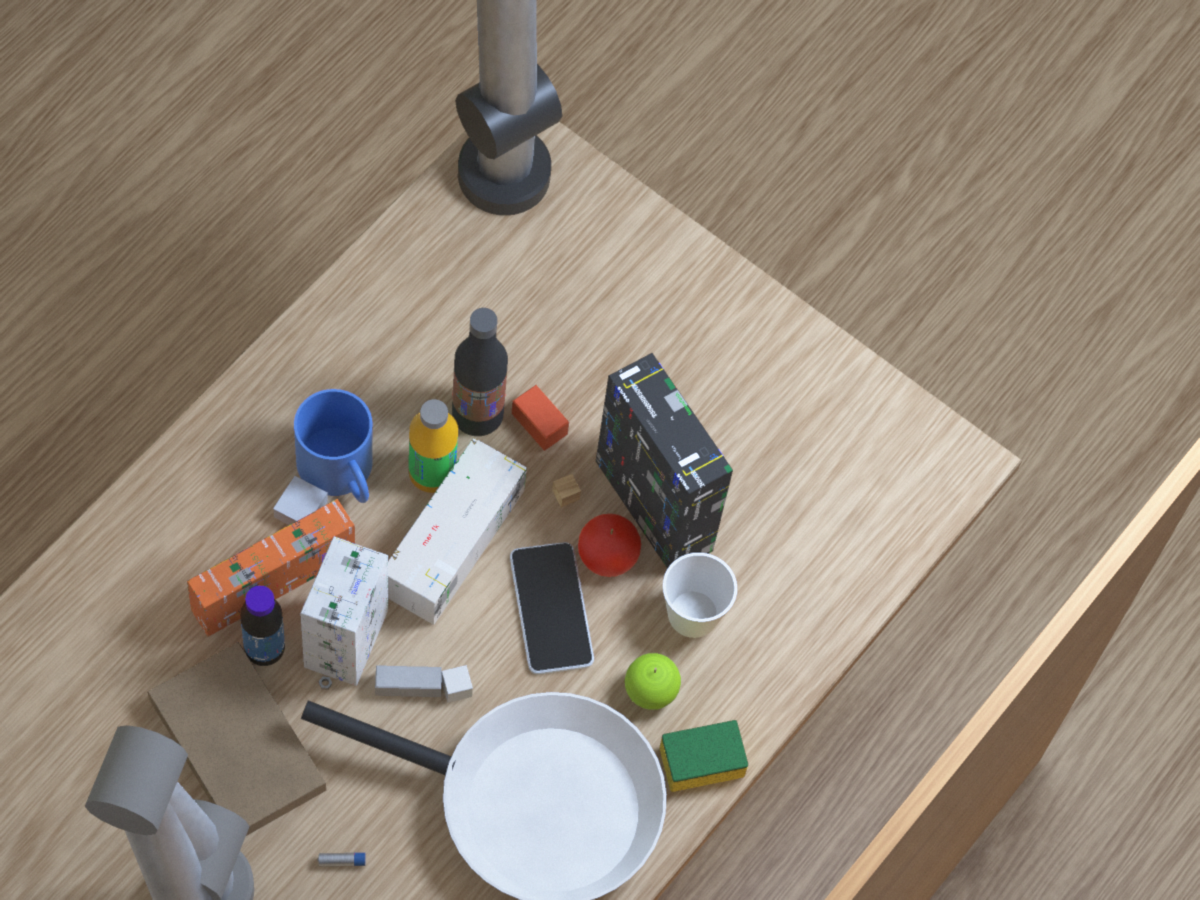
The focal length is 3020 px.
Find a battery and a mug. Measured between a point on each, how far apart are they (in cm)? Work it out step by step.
Battery: pixel (342, 859), depth ≈ 323.7 cm
Mug: pixel (334, 443), depth ≈ 345.7 cm
Offset across the image ≈ 44.7 cm
Depth offset = 345.7 - 323.7 = 22.0 cm
Distance = √(offset across the image² + depth offset²) = √(44.7² + 22.0²) = 49.8 cm
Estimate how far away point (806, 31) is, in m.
4.593
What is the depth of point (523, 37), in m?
3.327
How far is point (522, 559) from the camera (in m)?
3.406
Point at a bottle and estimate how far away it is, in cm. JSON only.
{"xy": [262, 627], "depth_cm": 324.6}
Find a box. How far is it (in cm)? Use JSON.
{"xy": [662, 461], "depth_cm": 324.8}
